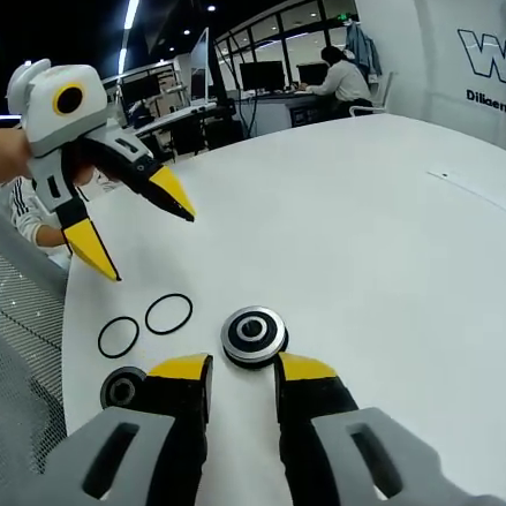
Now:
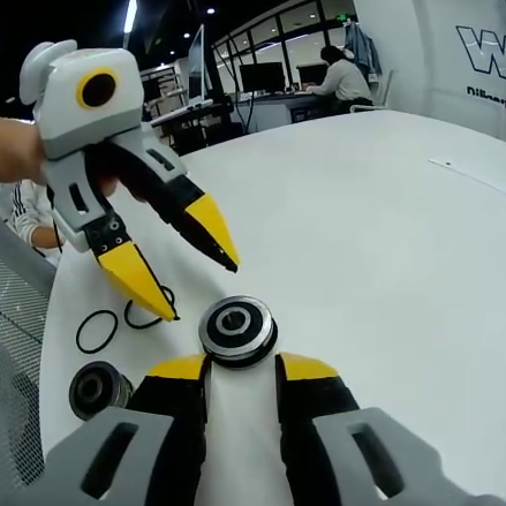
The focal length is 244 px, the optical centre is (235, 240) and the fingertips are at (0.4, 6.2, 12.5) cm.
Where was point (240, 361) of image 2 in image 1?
[255, 364]
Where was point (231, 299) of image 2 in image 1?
[248, 308]
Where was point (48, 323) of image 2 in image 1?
[66, 329]
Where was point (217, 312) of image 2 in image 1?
[237, 321]
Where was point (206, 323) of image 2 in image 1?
[227, 330]
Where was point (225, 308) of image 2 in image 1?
[244, 317]
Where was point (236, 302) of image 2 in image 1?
[254, 312]
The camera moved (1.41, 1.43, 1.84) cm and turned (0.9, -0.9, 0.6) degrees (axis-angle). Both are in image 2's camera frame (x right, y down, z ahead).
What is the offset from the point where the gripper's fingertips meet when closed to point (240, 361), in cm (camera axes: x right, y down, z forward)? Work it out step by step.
Match in image 1: (255, 364)
Lens distortion: too large to triangulate
Estimated depth ≈ 11.5 cm
Right of the camera ≈ 0.3 cm
Down from the camera ≈ 6.2 cm
Offset = (right, down, depth) − fingertips = (0.3, 6.2, 11.5) − (0.4, 6.2, 12.5) = (-0.1, 0.0, -1.0) cm
Would the fingertips close on that exact spot? yes
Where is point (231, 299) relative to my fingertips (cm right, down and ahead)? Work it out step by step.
Match in image 1: (248, 308)
Lens distortion: small
Without the rotation = (248, 308) rotated by (-0.9, 0.9, -0.6) degrees = (253, 312)
Parallax in x = 253 − 231 = 22 px
Pixels from centre = 253 − 235 = 18 px
Depth = (focal length × move right − pixels from centre × move ahead) / parallax = (244 × 1.41 − 18 × 1.84) / 22 = (344.04 − 33.12) / 22 = 310.92 / 22 = 14.1 cm
Right of the camera = (x − centre x) × depth / focal length = (231 − 235) × 14.1 / 244 = -0.2 cm
Down from the camera = (y − centre y) × depth / focal length = (299 − 240) × 14.1 / 244 = 3.4 cm
Offset = (right, down, depth) − fingertips = (-0.2, 3.4, 14.1) − (0.4, 6.2, 12.5) = (-0.6, -2.8, 1.6) cm
Would the fingertips close on that exact spot? no
